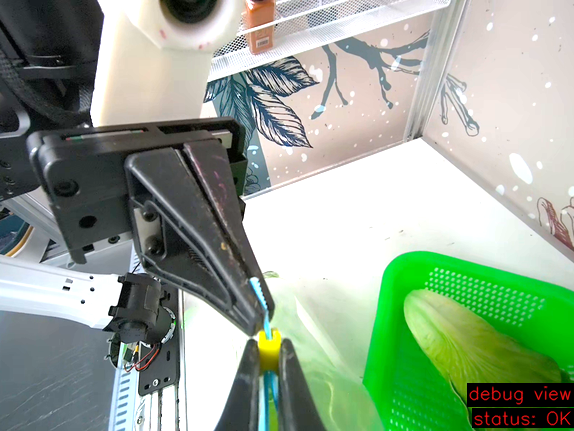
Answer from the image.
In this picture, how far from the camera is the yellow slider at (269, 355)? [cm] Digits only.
8.7
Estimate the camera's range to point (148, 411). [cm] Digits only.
39.1
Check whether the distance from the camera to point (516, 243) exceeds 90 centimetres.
No.
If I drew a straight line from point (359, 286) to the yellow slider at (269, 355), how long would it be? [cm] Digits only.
42.8
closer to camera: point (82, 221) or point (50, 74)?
point (82, 221)
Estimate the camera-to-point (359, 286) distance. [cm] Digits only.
48.2
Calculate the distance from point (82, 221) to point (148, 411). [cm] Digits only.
44.4
